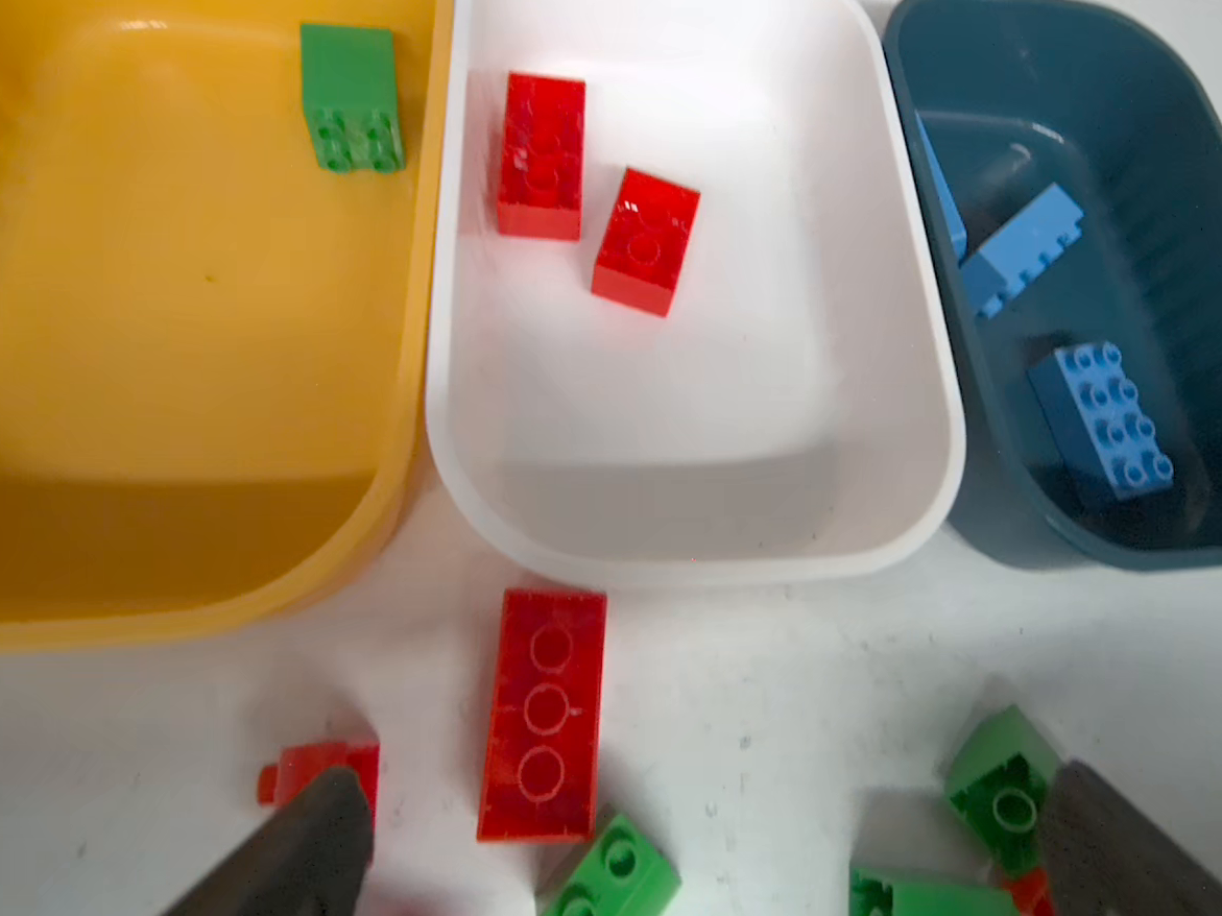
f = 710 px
<question>Toward the yellow container at [68, 323] in the image: is the green brick at [617, 889] moved up or down?</question>
<answer>Up.</answer>
<question>As the image shows it, is the green brick at [617, 889] left or right of the yellow container at [68, 323]?</question>
<answer>Right.</answer>
<question>Determine if the yellow container at [68, 323] sits right or left of the white container at [736, 441] in the picture.</question>
<answer>Left.</answer>
<question>To end up at the blue brick at [1104, 432], should the green brick at [617, 889] be nudged left or right?</question>
<answer>Right.</answer>
<question>In image coordinates, must the white container at [736, 441] move up or down to reach the green brick at [617, 889]?</question>
<answer>Down.</answer>
<question>Is the blue brick at [1104, 432] too wide to fit in a gripper that opens to 9 centimeters? True or false?</question>
<answer>False.</answer>
<question>which direction in depth does the white container at [736, 441] travel to get to the green brick at [617, 889]: farther from the camera or closer to it?</question>
<answer>Closer.</answer>
<question>In comparison to the green brick at [617, 889], how is the blue brick at [1104, 432] placed relative to the camera: farther or closer?</question>
<answer>Farther.</answer>
